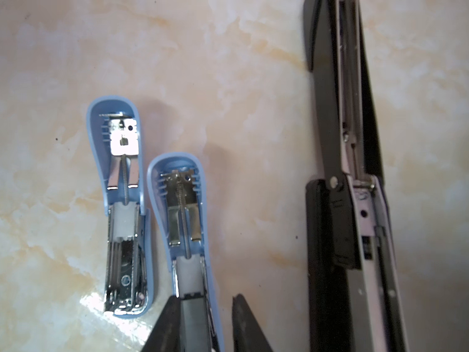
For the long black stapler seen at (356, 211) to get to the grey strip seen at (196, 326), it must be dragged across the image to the left.
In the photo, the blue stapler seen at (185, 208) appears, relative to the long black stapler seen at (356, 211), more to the left.
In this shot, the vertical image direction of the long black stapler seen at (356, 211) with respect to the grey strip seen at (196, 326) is up.
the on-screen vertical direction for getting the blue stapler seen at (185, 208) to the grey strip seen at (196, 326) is down
